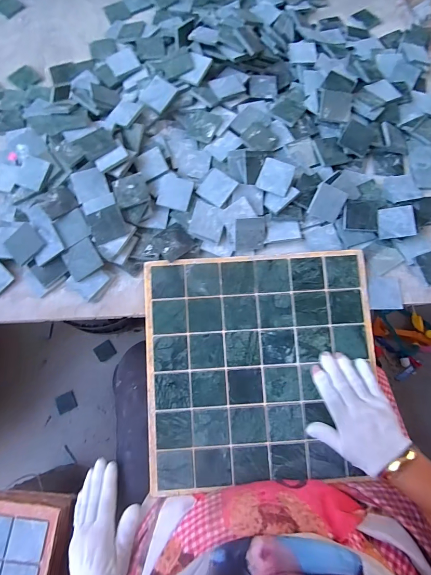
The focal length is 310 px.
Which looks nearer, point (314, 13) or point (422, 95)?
point (422, 95)

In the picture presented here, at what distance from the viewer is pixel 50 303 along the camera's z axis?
1.583 ft

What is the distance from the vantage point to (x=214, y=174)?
48.7 centimetres

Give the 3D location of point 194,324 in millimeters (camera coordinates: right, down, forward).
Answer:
(-32, 56, 460)

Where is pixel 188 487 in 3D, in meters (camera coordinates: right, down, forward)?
(-0.037, 0.276, 0.422)

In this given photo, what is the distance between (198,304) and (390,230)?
31.4cm

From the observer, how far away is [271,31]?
57.5 centimetres

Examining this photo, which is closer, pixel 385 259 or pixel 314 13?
pixel 385 259

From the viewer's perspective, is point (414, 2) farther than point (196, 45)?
Yes

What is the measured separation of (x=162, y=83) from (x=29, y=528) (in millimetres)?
732

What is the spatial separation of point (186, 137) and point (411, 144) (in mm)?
393

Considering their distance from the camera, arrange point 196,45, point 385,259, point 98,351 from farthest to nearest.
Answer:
point 98,351
point 196,45
point 385,259

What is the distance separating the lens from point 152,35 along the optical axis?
60.5cm

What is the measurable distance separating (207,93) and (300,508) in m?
0.622

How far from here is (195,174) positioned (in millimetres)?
512

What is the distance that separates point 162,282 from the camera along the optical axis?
47.1cm

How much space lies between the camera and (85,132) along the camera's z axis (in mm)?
500

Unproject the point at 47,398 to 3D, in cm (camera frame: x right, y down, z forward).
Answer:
(-51.4, 33.9, 93.6)

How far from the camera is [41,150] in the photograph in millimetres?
502

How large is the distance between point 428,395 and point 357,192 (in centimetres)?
75.6

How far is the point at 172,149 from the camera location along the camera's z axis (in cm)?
51.8

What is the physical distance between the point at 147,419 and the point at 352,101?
0.600 meters

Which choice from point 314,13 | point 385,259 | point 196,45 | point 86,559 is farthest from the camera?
point 314,13
